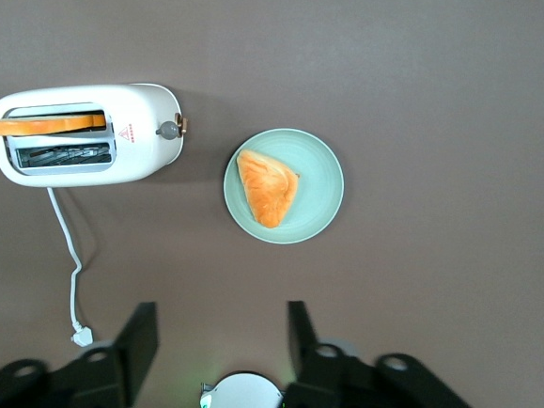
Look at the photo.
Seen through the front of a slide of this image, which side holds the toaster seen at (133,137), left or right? left
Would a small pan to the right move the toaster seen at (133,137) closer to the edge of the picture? yes
